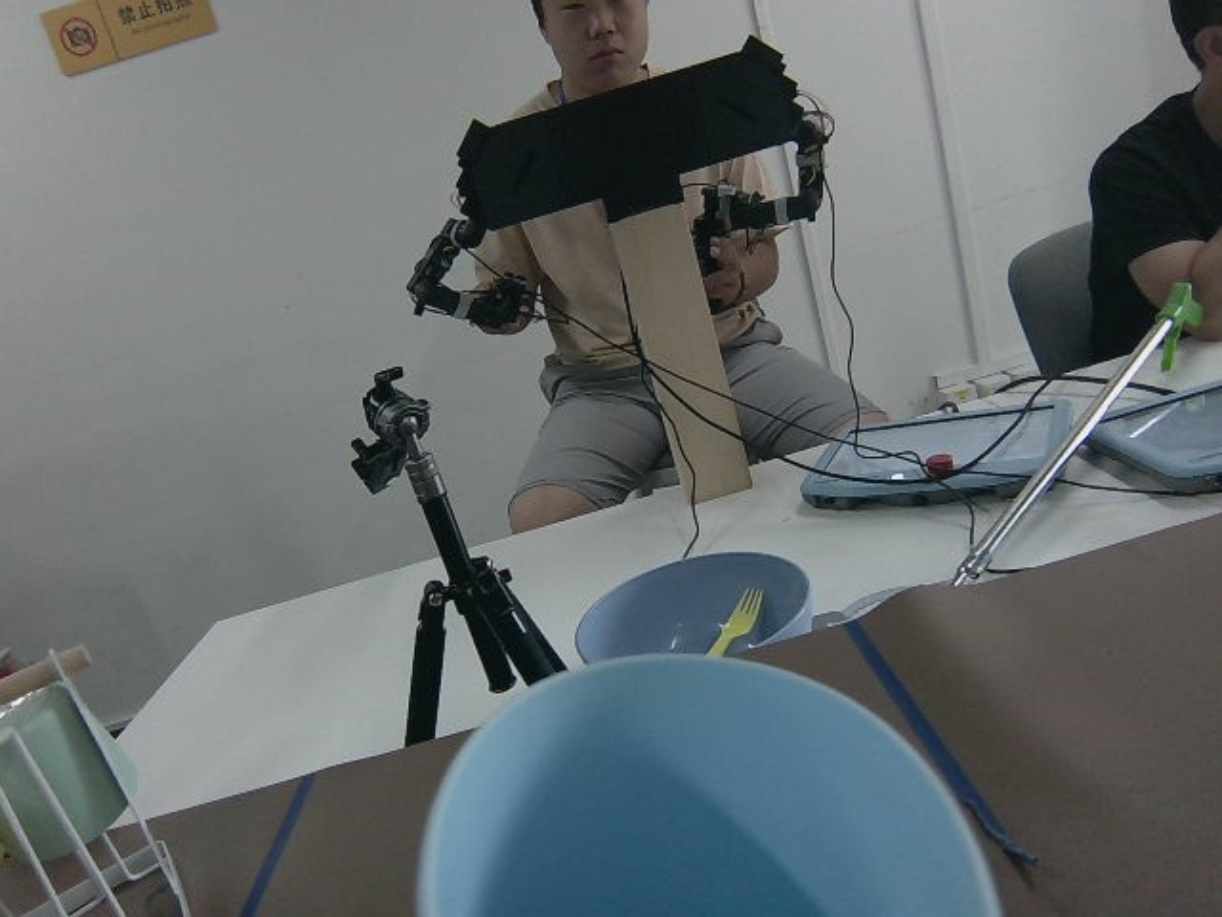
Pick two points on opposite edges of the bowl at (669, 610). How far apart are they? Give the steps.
Actual size ≈ 19.0 cm
Edge pixels: (587, 611), (810, 599)
Size in the image = sqrt((810 - 587)^2 + (611 - 599)^2) = 223 px
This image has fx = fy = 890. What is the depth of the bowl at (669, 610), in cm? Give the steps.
Depth = focal length * actual size / size in the image = 890 * 19.0 / 223 = 75.8 cm
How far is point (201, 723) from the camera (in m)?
1.007
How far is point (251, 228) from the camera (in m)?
2.292
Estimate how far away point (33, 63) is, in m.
2.137
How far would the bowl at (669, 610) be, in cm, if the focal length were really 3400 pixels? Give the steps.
Depth = focal length * actual size / size in the image = 3400 * 19.0 / 223 = 289.7 cm
